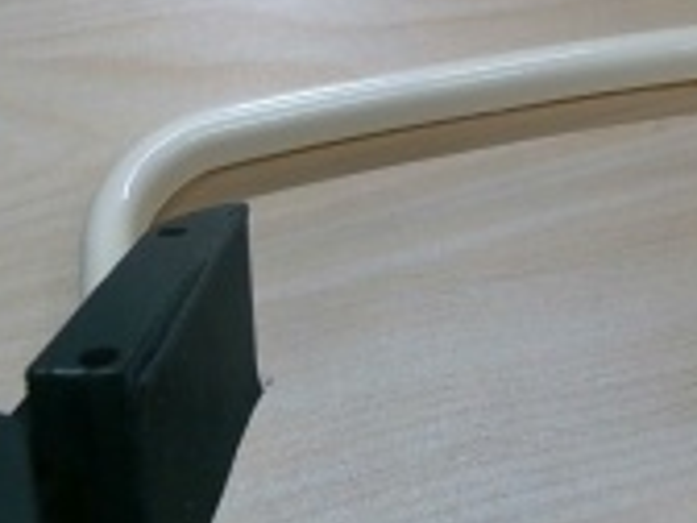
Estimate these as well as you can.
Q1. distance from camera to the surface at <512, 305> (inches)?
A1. 6.7 in

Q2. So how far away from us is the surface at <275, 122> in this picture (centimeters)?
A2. 18.3 cm

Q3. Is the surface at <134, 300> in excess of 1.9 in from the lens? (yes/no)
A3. yes

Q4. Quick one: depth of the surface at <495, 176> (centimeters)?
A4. 18.4 cm

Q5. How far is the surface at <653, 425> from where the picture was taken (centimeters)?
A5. 15.6 cm

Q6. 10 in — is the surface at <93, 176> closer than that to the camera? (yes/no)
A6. yes

